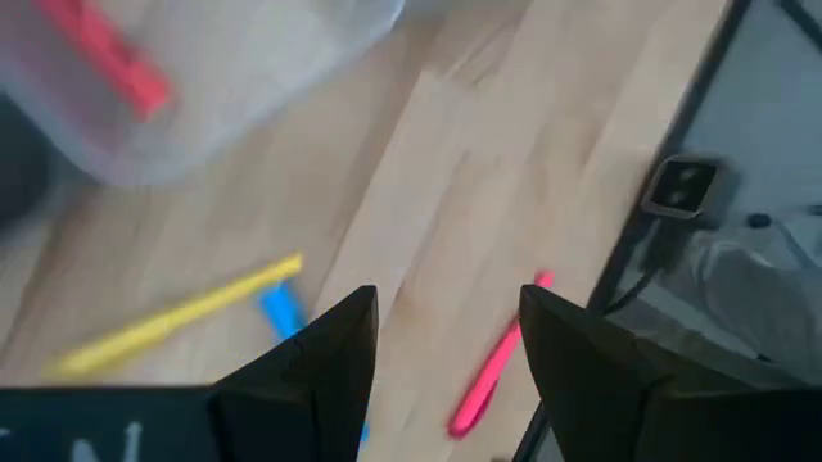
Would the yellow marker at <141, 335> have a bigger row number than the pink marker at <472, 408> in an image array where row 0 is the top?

no

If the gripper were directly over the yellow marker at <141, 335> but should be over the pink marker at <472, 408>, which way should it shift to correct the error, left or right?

right

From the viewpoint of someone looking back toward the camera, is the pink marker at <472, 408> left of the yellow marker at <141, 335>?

yes

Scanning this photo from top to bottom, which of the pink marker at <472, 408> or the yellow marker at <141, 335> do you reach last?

the pink marker

